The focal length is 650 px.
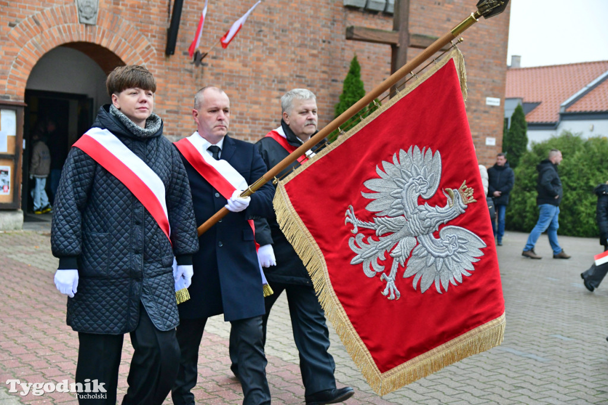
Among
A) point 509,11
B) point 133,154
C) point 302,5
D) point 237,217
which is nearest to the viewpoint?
point 133,154

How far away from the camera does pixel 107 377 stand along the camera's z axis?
10.4 ft

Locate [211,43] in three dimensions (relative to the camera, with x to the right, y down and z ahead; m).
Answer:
(-1.78, -3.06, 12.38)

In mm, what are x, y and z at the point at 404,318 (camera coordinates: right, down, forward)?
(529, 611, 3414)

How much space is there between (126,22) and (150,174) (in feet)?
30.8

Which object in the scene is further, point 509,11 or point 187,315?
point 509,11

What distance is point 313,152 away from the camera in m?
4.10

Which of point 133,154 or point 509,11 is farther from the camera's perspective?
point 509,11

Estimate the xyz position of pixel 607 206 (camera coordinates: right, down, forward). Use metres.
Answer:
(4.63, 0.06, 9.86)

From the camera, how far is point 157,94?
11883mm

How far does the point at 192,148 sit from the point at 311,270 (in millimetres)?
1001

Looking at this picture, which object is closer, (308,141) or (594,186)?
(308,141)

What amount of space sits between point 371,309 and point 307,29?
10.8 m

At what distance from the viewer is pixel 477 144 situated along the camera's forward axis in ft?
54.8

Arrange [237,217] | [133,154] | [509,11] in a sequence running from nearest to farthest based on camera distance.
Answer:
[133,154], [237,217], [509,11]

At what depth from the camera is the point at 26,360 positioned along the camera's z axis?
15.7 ft

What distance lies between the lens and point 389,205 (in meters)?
3.49

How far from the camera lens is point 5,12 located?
10.7 m

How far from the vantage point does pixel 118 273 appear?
308cm

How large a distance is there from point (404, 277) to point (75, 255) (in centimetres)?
165

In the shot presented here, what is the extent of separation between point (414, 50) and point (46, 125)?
8.75 m

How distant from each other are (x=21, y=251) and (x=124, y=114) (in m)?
7.32

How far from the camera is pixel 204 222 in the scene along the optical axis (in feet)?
12.1
